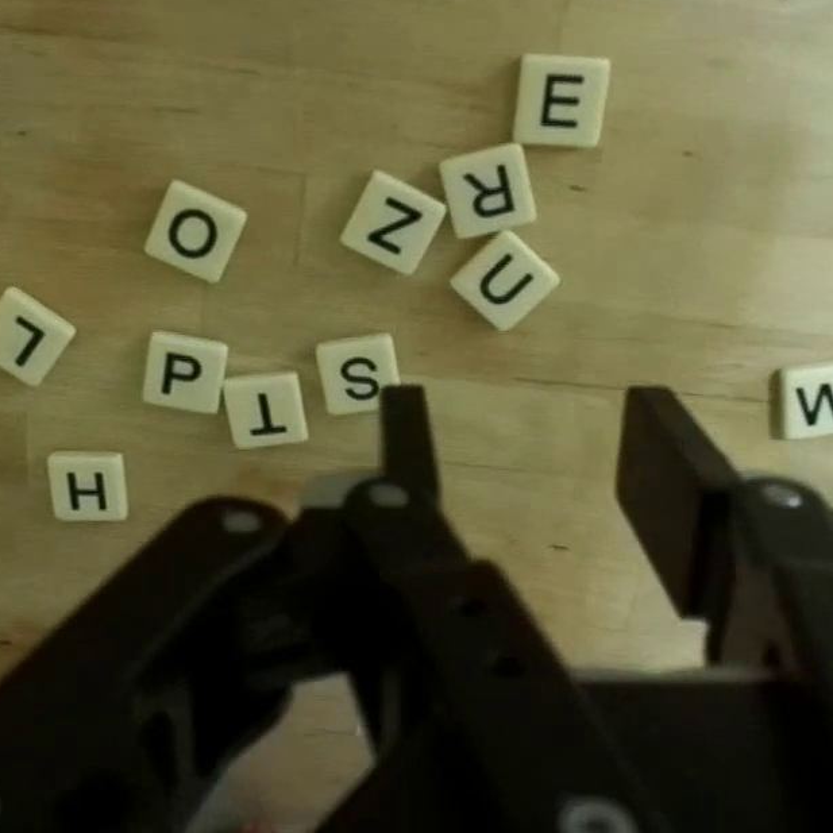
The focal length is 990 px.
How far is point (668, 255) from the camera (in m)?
0.23
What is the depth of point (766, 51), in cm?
21.3
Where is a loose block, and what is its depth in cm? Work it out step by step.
Pixel: (359, 374)
Edge pixels: (321, 381), (398, 369)
Size in pixels = sqrt((398 - 321)^2 + (381 - 369)^2) = 78 px
Physical size ≈ 1.9 cm
Depth = focal length * physical size / size in pixels = 990 * 1.9 / 78 = 24.1 cm
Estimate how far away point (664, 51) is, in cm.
21.3
